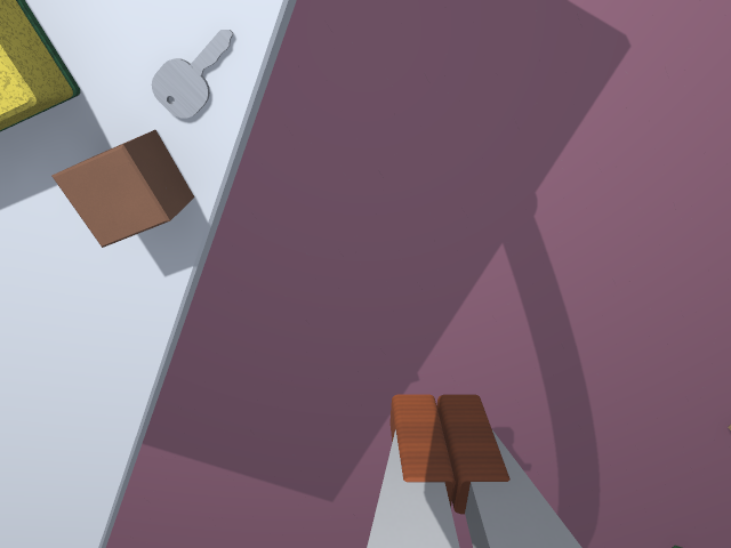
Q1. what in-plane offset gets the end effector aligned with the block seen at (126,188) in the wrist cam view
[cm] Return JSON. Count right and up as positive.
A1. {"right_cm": -12.5, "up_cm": 1.9}

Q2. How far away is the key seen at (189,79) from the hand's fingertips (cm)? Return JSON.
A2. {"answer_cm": 20.4}

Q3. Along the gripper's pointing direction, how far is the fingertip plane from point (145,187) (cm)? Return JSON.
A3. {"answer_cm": 13.1}

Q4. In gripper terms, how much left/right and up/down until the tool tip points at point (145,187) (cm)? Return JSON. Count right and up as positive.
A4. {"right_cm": -11.6, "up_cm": 2.0}

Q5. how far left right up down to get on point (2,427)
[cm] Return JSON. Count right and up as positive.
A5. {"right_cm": -27.7, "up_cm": -17.2}

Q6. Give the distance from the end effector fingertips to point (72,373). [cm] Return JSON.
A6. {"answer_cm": 30.1}

